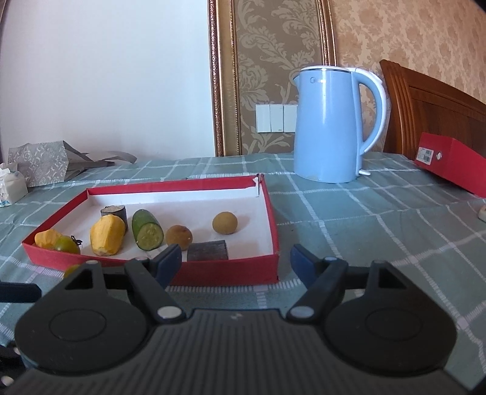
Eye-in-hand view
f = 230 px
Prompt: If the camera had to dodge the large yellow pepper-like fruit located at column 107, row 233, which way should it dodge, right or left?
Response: Right

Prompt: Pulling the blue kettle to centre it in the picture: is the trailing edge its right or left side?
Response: Right

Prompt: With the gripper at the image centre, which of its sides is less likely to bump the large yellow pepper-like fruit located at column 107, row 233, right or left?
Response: Right

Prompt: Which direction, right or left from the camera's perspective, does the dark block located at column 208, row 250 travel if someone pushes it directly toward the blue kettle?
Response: Right

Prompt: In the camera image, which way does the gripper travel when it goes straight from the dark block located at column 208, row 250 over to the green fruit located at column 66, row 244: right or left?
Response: Left

